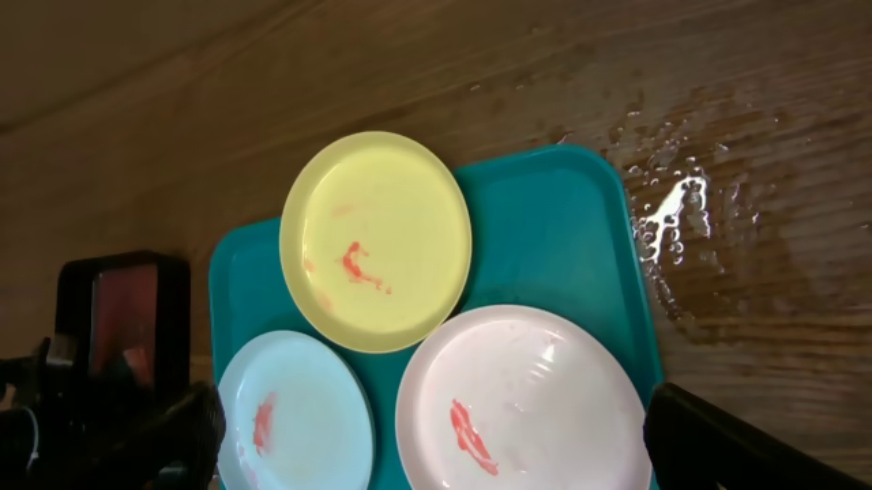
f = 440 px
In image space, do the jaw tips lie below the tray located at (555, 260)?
yes
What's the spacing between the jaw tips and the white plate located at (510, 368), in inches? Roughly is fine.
10
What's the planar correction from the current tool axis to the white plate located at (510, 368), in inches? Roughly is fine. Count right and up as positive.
2, -6
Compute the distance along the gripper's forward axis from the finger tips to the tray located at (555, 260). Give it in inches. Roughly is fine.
9
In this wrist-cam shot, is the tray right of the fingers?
yes
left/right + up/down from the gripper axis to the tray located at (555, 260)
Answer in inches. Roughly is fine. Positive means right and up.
4, -3
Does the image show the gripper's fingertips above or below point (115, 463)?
above
